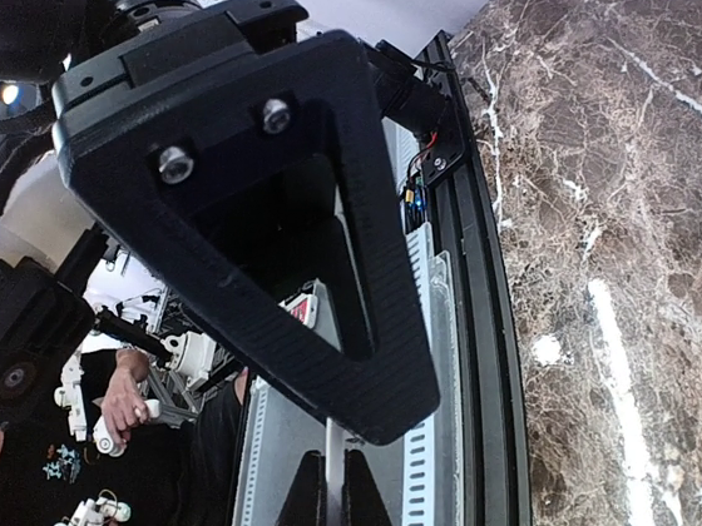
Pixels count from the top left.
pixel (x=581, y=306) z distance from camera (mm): 264
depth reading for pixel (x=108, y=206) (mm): 67
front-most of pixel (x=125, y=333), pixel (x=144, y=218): pixel (x=144, y=218)
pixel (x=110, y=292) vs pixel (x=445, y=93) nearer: pixel (x=445, y=93)
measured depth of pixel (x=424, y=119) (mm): 484
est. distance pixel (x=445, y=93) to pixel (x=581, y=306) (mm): 353
